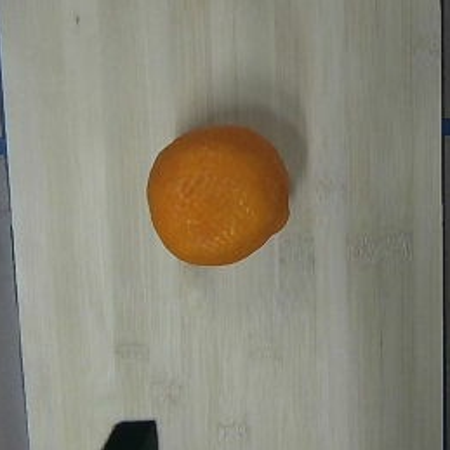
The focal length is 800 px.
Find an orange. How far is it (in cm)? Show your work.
Location: (216, 191)
Endpoints: (149, 209), (287, 181)
Apparent span = √((287 − 149)² + (209 − 181)²) = 141 px
Physical span ≈ 7.0 cm
Depth = focal length × physical span / apparent span = 800 × 7.0 / 141 = 39.7 cm
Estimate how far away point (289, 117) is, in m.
0.451
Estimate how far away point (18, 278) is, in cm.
45.7
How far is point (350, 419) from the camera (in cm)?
47.6
